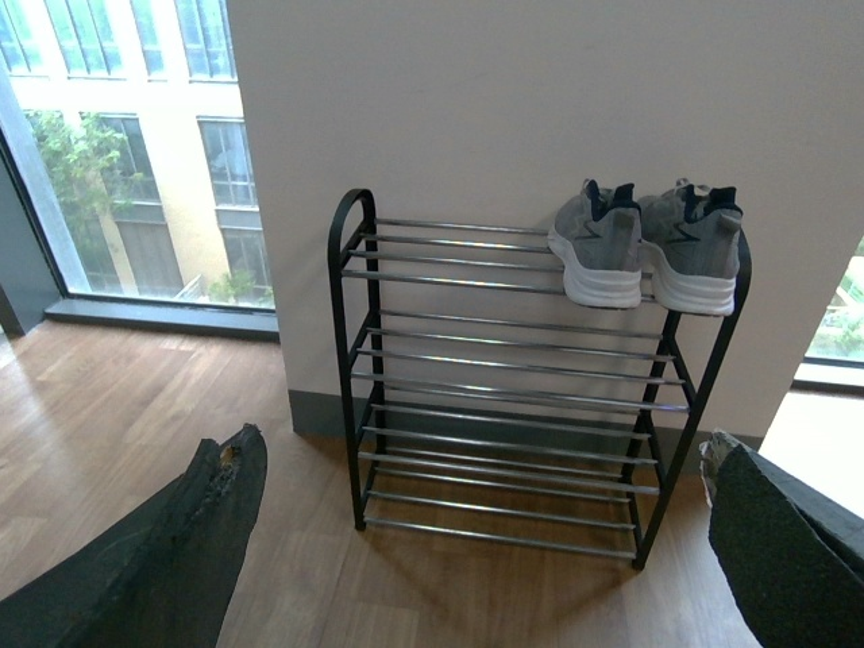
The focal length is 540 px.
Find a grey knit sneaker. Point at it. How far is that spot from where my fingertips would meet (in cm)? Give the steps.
Where the fingertips would meet: pixel (477, 444), depth ≈ 10.2 cm
Grey knit sneaker: pixel (596, 228), depth ≈ 57.6 cm
Ahead = object depth − fingertip depth = 57.6 − 10.2 = 47.4 cm
Right of the fingertips ≈ 16.8 cm
Down from the fingertips ≈ -13.1 cm
Total distance = √(ahead² + right² + down²) = √(47.4² + 16.8² + (-13.1)²) = 52.0 cm
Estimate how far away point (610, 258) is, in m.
0.576
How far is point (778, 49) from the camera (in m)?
0.603
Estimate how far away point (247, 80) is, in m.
0.722
